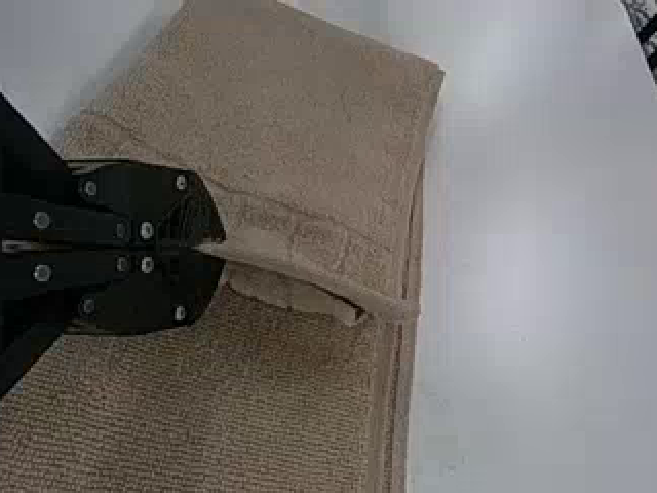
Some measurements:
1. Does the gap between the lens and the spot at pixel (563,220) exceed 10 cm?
yes
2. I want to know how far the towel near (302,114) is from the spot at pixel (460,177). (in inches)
around 4.7 in
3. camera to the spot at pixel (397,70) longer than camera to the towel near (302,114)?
yes
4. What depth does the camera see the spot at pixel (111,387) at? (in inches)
around 7.4 in
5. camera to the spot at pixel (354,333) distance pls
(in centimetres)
around 22.9 cm
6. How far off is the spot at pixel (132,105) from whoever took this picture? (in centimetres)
around 25.6 cm
